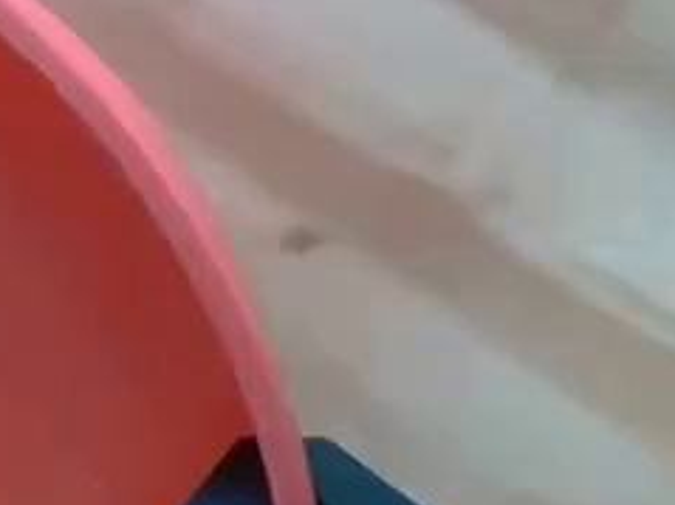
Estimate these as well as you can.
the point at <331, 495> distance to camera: 3.5 in
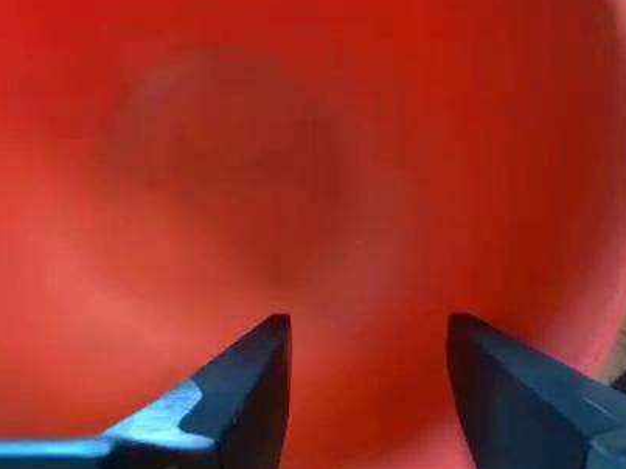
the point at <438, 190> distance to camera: 4.9 in
